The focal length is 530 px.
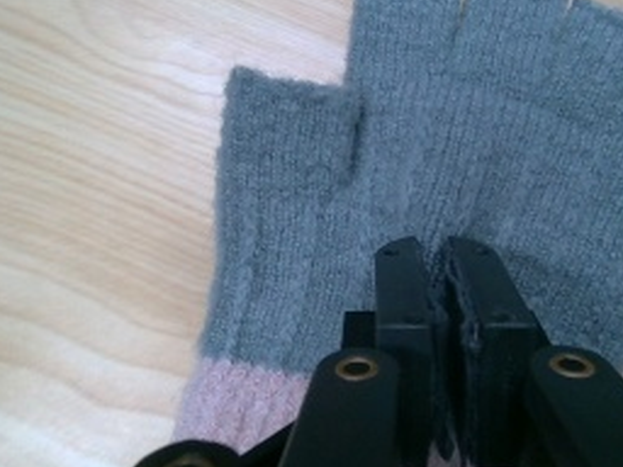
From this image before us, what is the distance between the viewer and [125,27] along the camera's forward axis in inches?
8.71

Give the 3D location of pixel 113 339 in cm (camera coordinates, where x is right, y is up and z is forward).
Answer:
(-6.5, -3.6, 18.8)

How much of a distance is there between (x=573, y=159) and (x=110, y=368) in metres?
0.16

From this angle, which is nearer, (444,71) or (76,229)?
(444,71)

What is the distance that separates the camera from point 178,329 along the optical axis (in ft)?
0.60

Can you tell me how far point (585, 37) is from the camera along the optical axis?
0.311 feet

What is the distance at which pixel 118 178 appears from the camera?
0.669 feet

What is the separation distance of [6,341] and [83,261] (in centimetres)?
3.6

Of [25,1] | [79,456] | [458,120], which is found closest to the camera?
[458,120]

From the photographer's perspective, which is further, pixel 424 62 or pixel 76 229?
pixel 76 229

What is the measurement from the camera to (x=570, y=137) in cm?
9.5

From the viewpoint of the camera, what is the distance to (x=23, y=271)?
0.20m

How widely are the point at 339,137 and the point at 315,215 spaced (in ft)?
0.05

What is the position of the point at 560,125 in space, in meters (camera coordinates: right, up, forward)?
(0.047, 0.021, 0.095)

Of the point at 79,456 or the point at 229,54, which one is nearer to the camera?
the point at 79,456

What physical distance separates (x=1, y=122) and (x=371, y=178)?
0.18m

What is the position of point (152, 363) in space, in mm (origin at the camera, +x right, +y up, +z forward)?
(-52, -43, 183)

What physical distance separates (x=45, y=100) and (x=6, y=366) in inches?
3.91

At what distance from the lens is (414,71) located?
0.10 metres

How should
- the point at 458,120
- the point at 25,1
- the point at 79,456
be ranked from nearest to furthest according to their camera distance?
the point at 458,120 → the point at 79,456 → the point at 25,1

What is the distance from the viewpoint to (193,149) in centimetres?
20.1

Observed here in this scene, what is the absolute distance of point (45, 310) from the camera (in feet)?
0.64

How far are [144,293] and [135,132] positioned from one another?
0.201 ft
